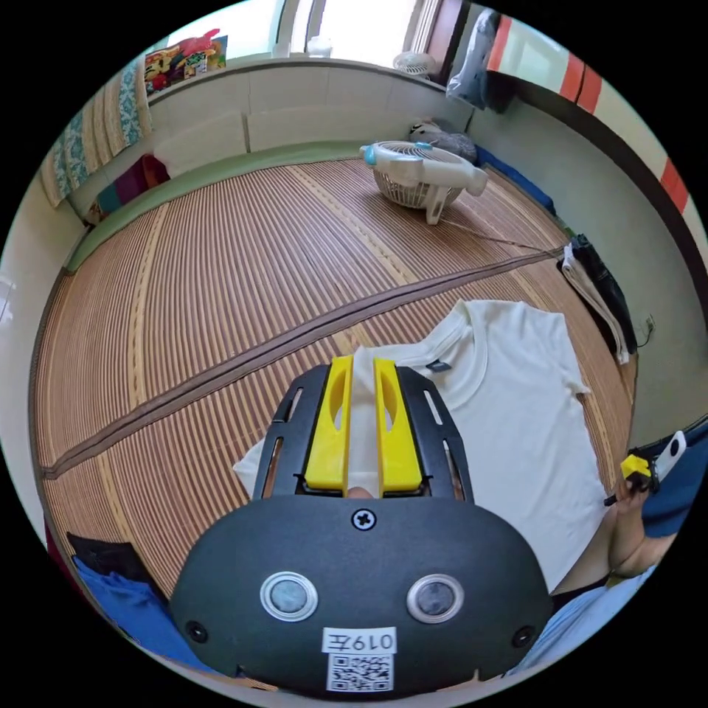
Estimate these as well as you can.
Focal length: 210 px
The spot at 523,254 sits 62.6 centimeters from the camera.
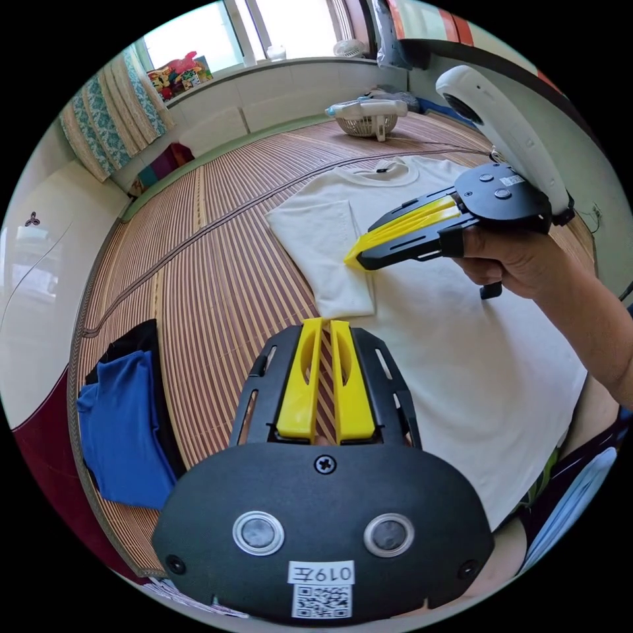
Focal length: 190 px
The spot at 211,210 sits 53.7 centimeters from the camera.
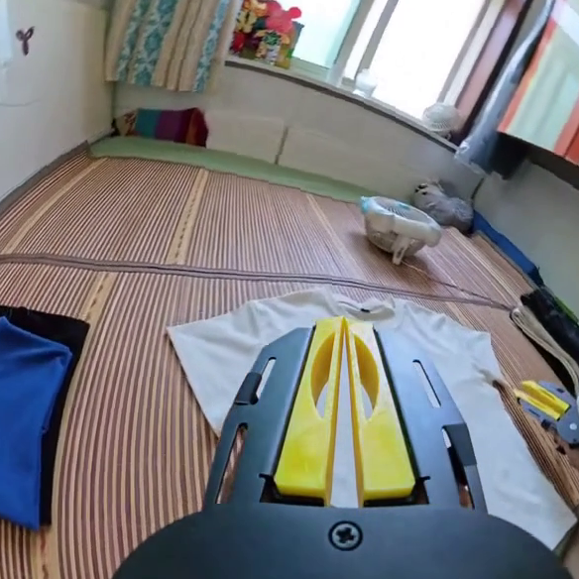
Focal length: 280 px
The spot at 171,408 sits 49.4 centimeters from the camera.
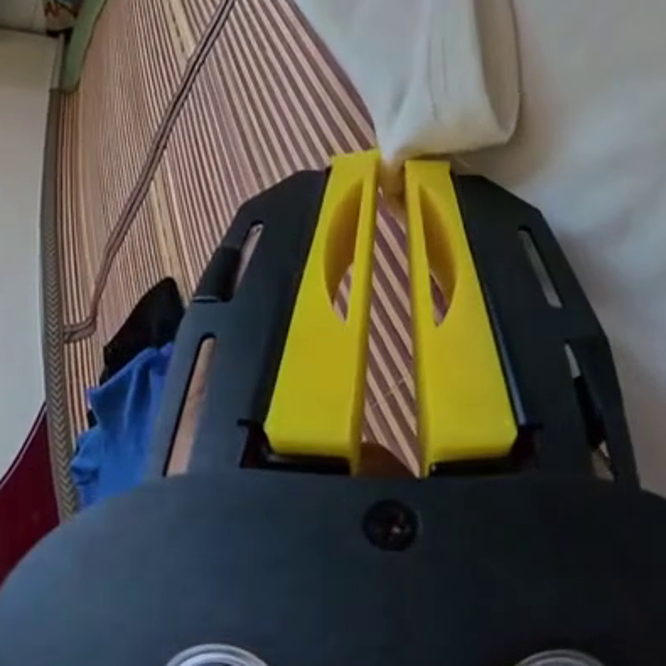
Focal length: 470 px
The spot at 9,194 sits 124.6 centimeters from the camera.
